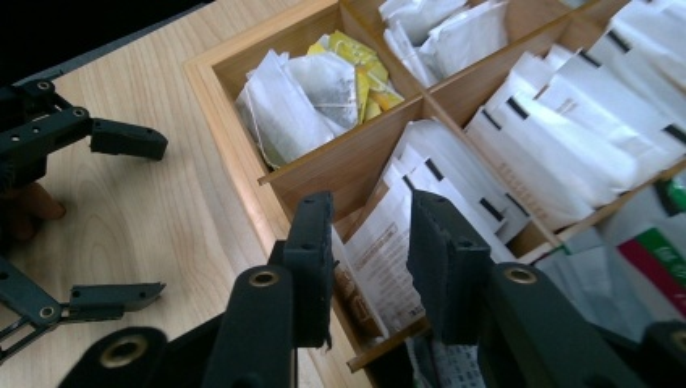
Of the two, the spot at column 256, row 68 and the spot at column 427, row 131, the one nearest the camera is the spot at column 427, row 131.
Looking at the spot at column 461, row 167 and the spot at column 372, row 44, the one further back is the spot at column 372, row 44.
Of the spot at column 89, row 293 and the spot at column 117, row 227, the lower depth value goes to the spot at column 89, row 293.
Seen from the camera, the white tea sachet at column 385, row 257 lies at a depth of 144 millimetres.
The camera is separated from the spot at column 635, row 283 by 103 millimetres.
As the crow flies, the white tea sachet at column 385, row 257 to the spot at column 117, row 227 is 178 millimetres.
